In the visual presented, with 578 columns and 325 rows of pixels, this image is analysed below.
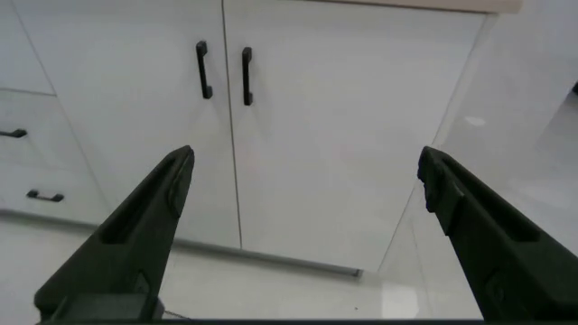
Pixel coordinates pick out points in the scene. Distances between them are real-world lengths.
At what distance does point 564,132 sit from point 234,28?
6.394ft

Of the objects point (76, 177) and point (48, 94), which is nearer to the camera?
point (48, 94)

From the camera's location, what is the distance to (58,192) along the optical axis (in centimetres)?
83.7

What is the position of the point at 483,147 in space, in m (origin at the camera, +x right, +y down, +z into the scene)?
(0.750, -0.060, 1.101)

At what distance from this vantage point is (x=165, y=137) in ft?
2.100

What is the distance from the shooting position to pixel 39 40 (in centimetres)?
55.1

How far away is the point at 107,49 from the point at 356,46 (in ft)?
1.458

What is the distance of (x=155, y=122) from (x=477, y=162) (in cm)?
115.9

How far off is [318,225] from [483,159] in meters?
0.824

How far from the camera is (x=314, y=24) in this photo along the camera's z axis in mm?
449

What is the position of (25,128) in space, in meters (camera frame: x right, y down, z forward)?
(-0.625, -0.084, 0.704)

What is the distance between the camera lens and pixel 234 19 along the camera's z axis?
466 mm

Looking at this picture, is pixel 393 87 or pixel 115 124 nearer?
pixel 393 87

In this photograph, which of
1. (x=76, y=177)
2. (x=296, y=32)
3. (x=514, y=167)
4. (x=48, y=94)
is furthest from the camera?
(x=514, y=167)

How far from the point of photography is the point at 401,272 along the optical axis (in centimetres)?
90.1

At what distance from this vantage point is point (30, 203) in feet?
2.949

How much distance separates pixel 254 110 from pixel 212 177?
8.44 inches

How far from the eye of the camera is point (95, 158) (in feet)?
2.365

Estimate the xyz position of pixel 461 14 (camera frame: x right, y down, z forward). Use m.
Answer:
(0.246, -0.209, 0.406)

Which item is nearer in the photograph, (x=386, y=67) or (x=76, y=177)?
(x=386, y=67)

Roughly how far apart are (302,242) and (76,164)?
61.5 cm

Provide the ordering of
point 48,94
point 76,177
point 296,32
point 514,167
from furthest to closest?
point 514,167
point 76,177
point 48,94
point 296,32

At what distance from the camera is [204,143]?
2.065ft
